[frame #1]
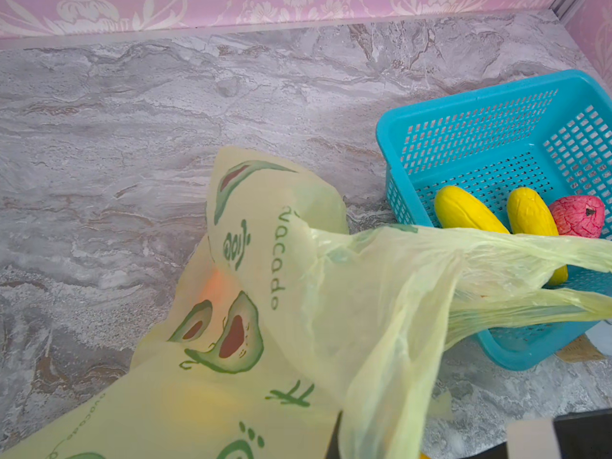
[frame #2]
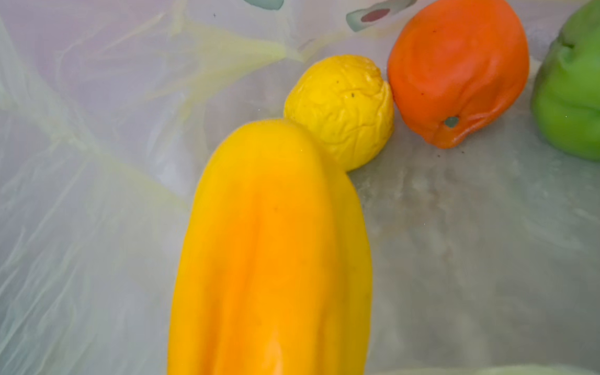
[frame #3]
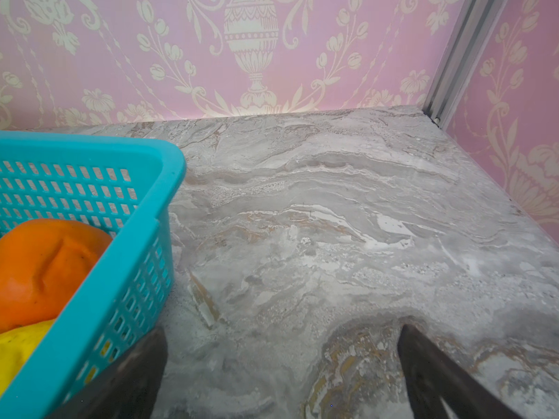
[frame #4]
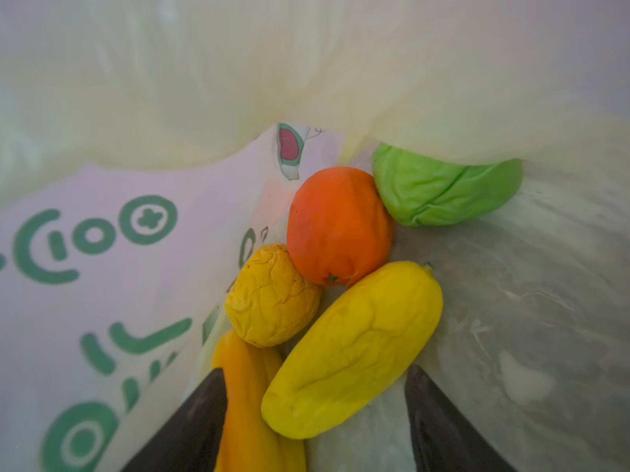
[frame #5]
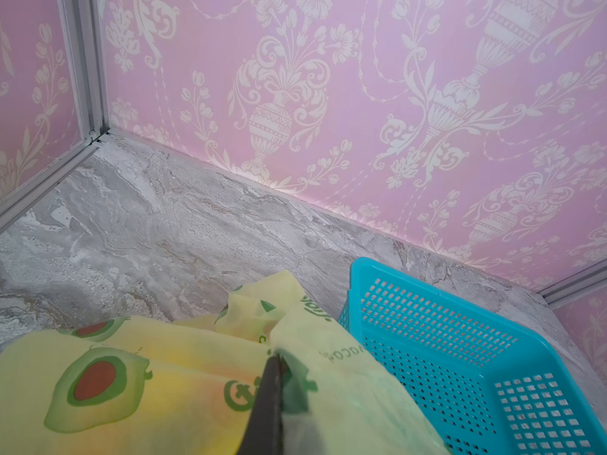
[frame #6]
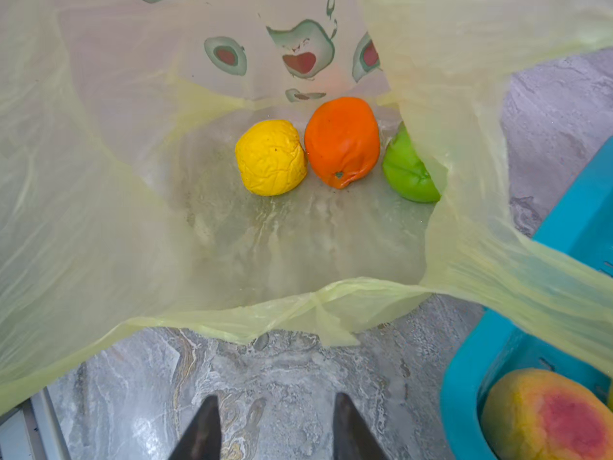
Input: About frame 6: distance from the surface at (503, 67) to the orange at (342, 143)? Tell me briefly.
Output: roughly 17.8 cm
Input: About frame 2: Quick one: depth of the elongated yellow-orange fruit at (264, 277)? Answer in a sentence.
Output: The camera is 7.0 cm from the elongated yellow-orange fruit at (264, 277).
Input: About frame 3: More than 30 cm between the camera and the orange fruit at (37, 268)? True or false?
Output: false
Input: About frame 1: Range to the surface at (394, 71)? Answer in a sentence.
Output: The surface at (394, 71) sits about 50.8 cm away.
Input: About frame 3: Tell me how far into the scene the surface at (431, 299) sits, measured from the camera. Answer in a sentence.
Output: It's roughly 18.7 cm from the lens.
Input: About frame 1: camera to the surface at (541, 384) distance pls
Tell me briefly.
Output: 33.6 cm or so.
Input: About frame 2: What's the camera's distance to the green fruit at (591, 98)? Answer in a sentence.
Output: The depth is 18.7 cm.
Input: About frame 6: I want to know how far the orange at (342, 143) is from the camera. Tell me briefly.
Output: About 28.9 cm from the camera.
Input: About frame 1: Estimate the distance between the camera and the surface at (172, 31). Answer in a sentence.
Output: The surface at (172, 31) sits about 49.3 cm away.
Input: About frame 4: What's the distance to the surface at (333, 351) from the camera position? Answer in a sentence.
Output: Its depth is about 14.2 cm.
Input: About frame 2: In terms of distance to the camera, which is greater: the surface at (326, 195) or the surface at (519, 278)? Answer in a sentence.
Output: That's the surface at (519, 278).
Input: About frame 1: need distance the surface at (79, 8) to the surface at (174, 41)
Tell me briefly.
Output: About 10.9 cm, straight-line.
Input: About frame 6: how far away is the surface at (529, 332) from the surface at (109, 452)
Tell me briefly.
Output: Best guess: 27.8 cm.
